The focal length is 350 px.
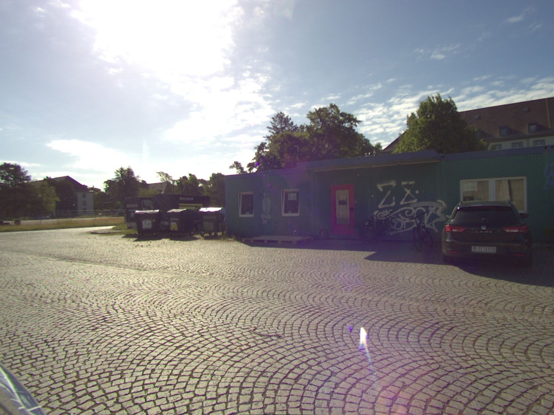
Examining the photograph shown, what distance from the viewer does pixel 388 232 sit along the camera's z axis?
12.3m

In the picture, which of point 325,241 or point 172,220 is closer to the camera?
point 325,241

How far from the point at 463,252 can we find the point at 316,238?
7.53 metres

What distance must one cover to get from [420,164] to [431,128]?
25.2 metres

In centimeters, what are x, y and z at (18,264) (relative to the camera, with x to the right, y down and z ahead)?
(-782, 168, 1053)

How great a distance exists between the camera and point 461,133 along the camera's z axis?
112 ft

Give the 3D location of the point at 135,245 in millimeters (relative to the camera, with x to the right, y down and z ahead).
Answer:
(-6183, 1604, 15153)

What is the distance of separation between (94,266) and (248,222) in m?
7.51

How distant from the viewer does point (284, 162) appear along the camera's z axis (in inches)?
1616

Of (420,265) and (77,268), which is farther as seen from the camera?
(77,268)

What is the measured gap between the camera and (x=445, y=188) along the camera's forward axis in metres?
11.8

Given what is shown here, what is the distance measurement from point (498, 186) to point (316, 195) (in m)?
6.45

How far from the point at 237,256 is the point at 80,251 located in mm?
7426

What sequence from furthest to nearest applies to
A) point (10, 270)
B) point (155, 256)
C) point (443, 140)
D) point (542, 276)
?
point (443, 140)
point (155, 256)
point (10, 270)
point (542, 276)

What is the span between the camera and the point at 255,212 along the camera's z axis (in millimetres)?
16128

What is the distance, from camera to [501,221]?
6.88 metres

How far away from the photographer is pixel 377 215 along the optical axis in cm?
1277

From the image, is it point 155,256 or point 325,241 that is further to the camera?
point 325,241

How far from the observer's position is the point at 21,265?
1036 cm

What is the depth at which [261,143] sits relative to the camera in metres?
39.9

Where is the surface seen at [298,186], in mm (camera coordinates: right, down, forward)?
(950, -892, 14909)

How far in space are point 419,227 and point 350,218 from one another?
143 inches

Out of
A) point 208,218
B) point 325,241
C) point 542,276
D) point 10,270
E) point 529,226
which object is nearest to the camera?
point 542,276
